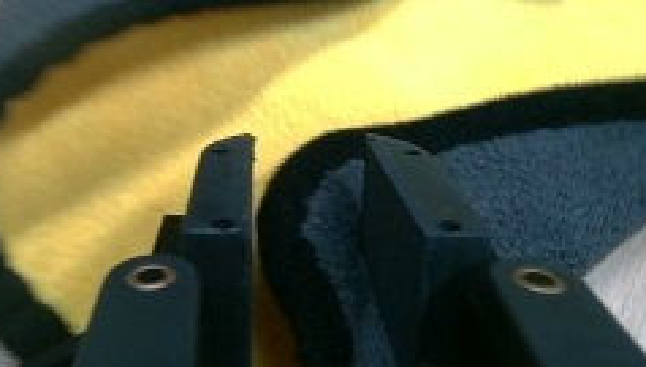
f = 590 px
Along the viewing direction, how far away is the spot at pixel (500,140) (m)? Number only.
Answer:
0.141
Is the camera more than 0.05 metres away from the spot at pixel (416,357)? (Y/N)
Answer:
Y
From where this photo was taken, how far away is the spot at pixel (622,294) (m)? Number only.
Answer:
0.137
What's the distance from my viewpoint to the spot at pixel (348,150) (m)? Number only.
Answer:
0.120
